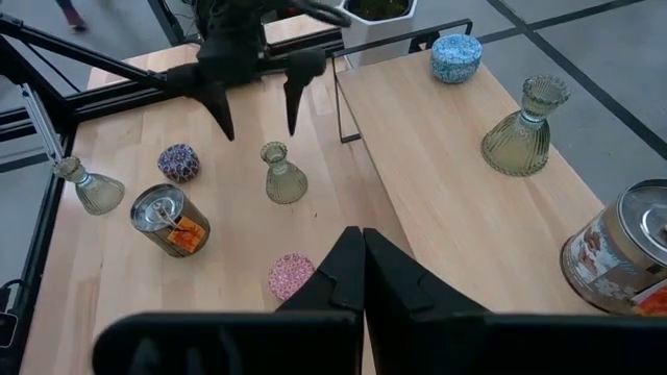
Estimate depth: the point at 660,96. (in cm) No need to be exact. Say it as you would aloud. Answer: One hundred sixty-three centimetres
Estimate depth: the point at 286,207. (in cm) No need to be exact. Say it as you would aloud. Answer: Fifty-four centimetres
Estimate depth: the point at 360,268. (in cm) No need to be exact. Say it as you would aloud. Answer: Eight centimetres
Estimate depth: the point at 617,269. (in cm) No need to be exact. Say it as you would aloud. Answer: Twenty-four centimetres
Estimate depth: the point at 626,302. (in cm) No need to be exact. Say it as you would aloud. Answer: Twenty-six centimetres
